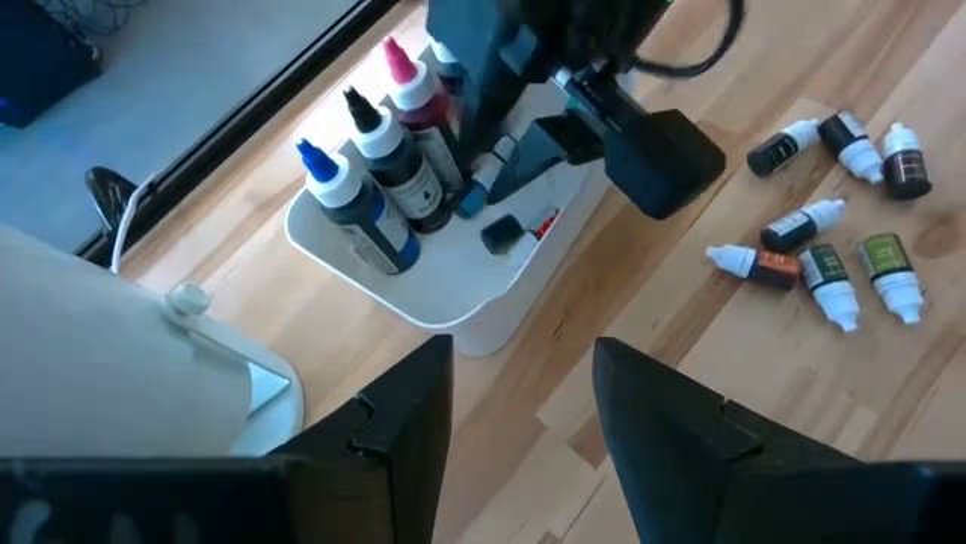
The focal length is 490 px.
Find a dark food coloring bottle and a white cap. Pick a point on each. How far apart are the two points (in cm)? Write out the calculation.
Dark food coloring bottle: at (883, 256), depth ≈ 26.5 cm
White cap: at (732, 257), depth ≈ 28.8 cm
Gap in the image plane ≈ 7.2 cm
Depth gap = 28.8 − 26.5 = 2.3 cm
Total distance = √(gap in the image plane² + depth gap²) = √(7.2² + 2.3²) = 7.6 cm
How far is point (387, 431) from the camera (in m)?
0.06
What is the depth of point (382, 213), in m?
0.30
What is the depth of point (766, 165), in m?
0.31
